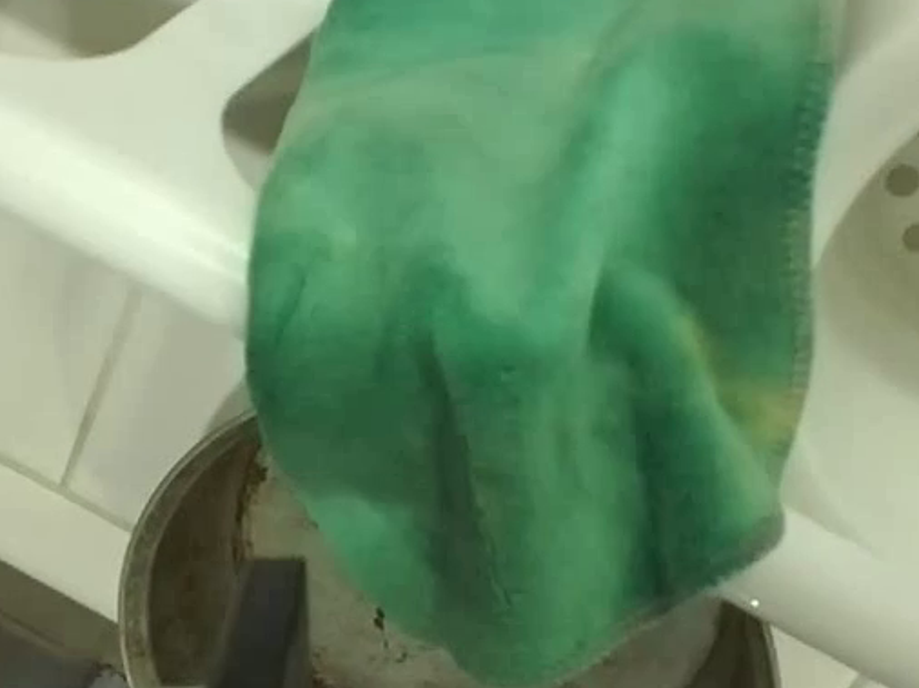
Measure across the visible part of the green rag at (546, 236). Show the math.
Actual size ≈ 7.9 cm
Opposite edges: (260, 206), (806, 264)
Size in the image = sqrt((806 - 260)^2 + (264 - 206)^2) = 549 px
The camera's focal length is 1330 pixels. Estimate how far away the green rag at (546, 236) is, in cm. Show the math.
Depth = focal length * actual size / size in the image = 1330 * 7.9 / 549 = 19.1 cm
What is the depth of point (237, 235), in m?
0.213
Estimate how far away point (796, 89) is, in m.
0.183
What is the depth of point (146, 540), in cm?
31.3
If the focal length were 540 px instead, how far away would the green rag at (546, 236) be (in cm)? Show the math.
Depth = focal length * actual size / size in the image = 540 * 7.9 / 549 = 7.8 cm
